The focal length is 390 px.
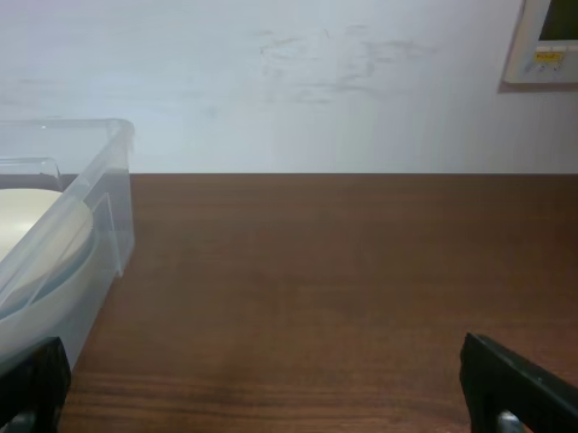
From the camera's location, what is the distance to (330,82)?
0.571 m

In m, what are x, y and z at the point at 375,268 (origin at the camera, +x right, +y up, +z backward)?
(0.088, -0.054, -0.413)

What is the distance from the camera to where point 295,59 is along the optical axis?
1.821 ft

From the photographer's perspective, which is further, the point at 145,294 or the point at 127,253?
the point at 127,253

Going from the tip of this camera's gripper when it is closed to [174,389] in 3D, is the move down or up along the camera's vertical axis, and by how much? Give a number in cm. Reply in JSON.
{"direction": "down", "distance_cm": 9.0}

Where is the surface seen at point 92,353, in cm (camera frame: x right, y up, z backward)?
(-15.7, -10.9, -29.8)

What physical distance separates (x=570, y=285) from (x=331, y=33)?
16.06 inches

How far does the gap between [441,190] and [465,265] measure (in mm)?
189

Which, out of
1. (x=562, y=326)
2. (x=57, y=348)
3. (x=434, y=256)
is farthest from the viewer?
(x=434, y=256)

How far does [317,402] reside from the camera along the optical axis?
274mm

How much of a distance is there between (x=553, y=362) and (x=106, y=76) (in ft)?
2.016

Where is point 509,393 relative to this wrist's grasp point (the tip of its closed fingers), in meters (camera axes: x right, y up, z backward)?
(0.052, 0.000, 0.015)

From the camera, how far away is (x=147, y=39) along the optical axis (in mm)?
531

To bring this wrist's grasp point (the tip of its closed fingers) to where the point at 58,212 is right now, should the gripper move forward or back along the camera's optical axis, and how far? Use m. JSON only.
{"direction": "forward", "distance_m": 0.134}

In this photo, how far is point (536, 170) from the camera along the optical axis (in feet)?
2.113

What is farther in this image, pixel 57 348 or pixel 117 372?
pixel 117 372

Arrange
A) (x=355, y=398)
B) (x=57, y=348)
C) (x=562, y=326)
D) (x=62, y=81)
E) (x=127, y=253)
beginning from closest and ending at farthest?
(x=57, y=348), (x=355, y=398), (x=562, y=326), (x=127, y=253), (x=62, y=81)

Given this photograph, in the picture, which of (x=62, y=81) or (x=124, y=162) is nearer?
(x=124, y=162)

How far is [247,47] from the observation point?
54.4cm

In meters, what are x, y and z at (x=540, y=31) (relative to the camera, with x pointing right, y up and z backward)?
(0.320, 0.237, -0.525)

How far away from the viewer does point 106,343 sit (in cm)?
30.7

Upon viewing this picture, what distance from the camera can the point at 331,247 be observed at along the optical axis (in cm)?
44.6

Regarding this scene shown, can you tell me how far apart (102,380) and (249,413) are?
0.367ft

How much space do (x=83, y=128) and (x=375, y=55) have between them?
0.394 m

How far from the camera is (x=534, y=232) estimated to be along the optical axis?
49.0 centimetres

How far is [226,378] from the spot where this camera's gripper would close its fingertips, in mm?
212

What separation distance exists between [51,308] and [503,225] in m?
0.496
